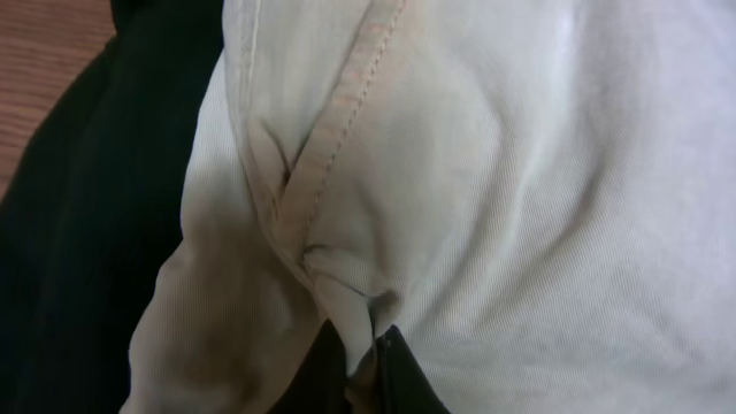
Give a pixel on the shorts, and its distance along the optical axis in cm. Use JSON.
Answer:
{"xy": [519, 173], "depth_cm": 12.4}

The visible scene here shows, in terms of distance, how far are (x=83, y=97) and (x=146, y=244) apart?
0.220 ft

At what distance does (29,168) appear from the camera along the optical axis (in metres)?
0.136

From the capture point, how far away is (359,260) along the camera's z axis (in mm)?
115

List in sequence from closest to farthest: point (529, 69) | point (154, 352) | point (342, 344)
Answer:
point (342, 344)
point (154, 352)
point (529, 69)

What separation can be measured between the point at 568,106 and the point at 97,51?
200 mm

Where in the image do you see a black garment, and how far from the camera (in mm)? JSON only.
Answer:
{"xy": [79, 207], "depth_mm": 120}

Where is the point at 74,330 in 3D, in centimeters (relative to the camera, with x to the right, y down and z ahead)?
(-9.3, 3.9, 11.6)

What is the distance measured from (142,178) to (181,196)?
14mm

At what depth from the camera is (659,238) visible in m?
0.119

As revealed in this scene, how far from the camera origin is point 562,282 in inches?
4.51

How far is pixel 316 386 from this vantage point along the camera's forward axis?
6.2cm

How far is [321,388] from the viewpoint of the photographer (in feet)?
0.201

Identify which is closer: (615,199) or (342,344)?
(342,344)

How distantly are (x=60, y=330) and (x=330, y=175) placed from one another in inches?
3.86

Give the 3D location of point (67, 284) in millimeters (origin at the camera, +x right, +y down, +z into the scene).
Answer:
(-96, 24, 117)

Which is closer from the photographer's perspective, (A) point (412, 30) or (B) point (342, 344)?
(B) point (342, 344)

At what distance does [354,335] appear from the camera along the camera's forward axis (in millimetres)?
87

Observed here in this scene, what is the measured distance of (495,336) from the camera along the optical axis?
0.112m
